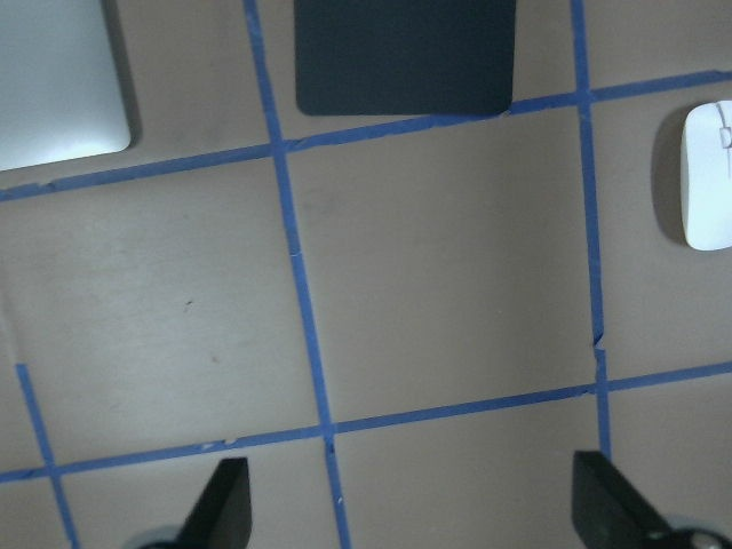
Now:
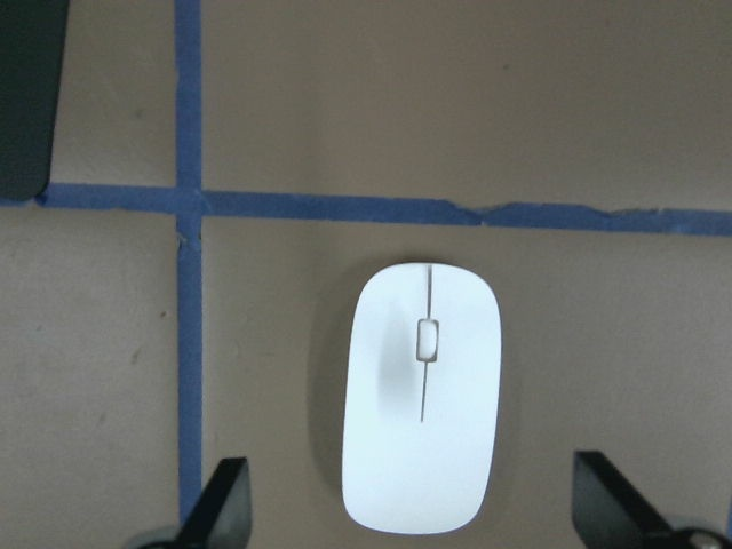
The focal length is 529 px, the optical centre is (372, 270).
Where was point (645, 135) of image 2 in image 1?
out of view
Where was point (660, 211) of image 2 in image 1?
out of view
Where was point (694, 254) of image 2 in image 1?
out of view
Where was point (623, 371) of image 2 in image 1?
out of view
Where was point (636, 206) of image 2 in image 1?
out of view
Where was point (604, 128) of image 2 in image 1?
out of view
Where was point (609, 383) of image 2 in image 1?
out of view
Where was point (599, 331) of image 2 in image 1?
out of view
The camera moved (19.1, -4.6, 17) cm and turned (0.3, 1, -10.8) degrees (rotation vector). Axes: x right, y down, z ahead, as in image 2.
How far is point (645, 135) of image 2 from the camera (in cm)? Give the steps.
Match in image 1: out of view, so can't triangulate
Depth by eye: about 20.3 cm
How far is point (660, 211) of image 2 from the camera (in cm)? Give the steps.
Match in image 1: out of view, so can't triangulate
Depth by eye: about 20.8 cm
